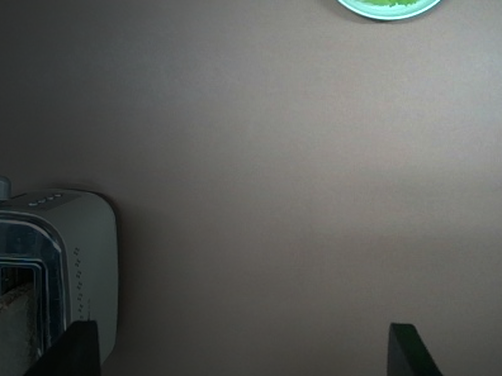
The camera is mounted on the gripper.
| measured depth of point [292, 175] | 668 millimeters. |
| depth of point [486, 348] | 688 millimeters. |
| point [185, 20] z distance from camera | 645 millimeters. |
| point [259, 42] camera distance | 643 millimeters. |
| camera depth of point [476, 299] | 677 millimeters. |
